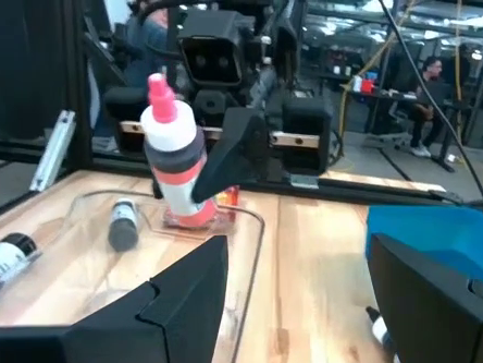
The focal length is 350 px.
Estimate the camera's range to the white label at (3,256). (Unit: inches)
=> 13.4 in.
Distance of the red cap from the lens (inches)?
=> 7.0 in.
What's the span of the red cap along its longest direction (inches)?
=> 1.0 in.
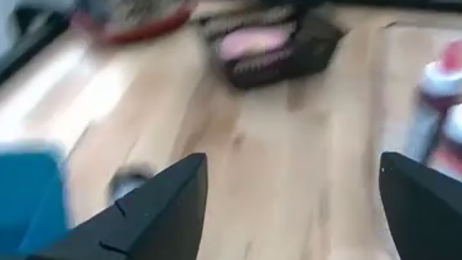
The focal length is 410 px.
Estimate the camera's range to the red-handled grater. (Unit: inches)
=> 20.2 in.
Distance of the basket at (298,59) from the lens (inches)?
=> 17.8 in.
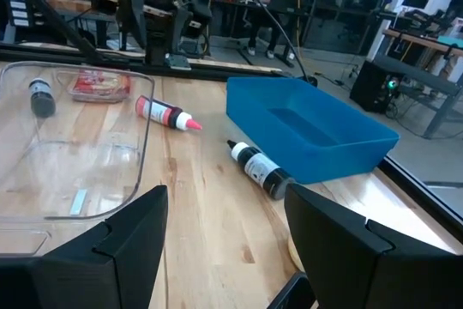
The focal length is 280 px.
Estimate the camera's range to the white label at (261,166). (Unit: inches)
=> 14.2 in.
Distance of the red cap from the lens (inches)?
=> 17.8 in.
